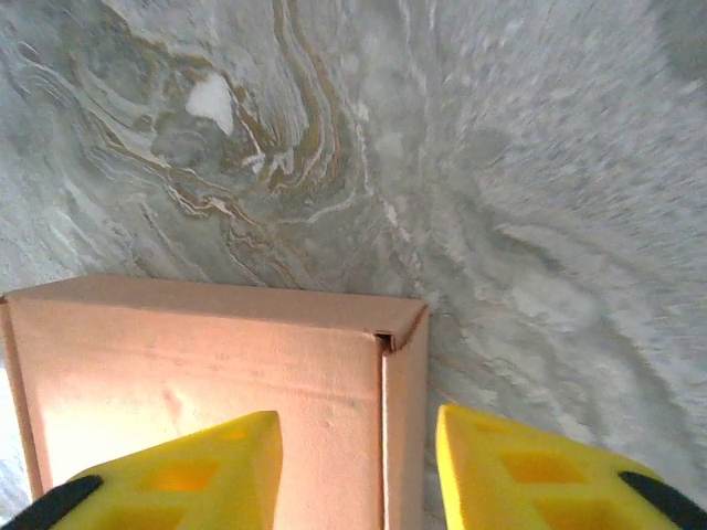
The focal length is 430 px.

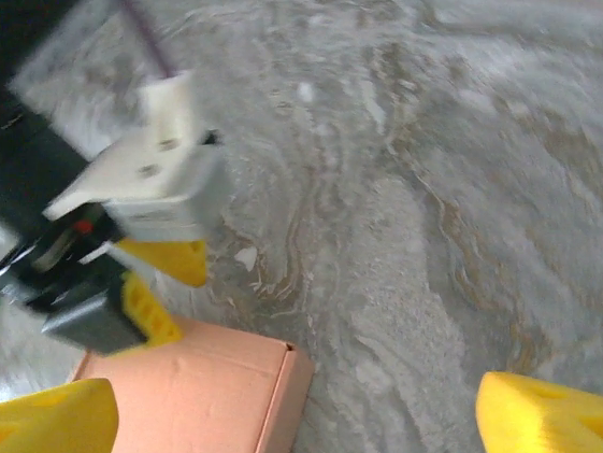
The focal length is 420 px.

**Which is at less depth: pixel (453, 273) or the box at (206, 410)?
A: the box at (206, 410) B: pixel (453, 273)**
A

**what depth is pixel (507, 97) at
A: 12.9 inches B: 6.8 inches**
A

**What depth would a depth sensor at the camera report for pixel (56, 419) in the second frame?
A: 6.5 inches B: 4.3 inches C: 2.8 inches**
C

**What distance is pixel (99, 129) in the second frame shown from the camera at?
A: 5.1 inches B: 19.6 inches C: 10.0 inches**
B

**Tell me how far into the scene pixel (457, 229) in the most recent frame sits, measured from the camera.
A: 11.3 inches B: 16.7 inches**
A

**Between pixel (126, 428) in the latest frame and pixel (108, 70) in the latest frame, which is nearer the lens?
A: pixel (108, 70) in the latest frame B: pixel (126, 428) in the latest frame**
B

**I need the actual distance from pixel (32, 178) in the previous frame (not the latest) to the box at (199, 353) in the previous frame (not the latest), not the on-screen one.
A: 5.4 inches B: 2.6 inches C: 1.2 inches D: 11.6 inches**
A

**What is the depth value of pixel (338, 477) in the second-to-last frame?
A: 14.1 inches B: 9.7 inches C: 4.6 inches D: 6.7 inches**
C

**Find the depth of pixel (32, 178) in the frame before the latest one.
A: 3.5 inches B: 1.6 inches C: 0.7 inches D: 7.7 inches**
D

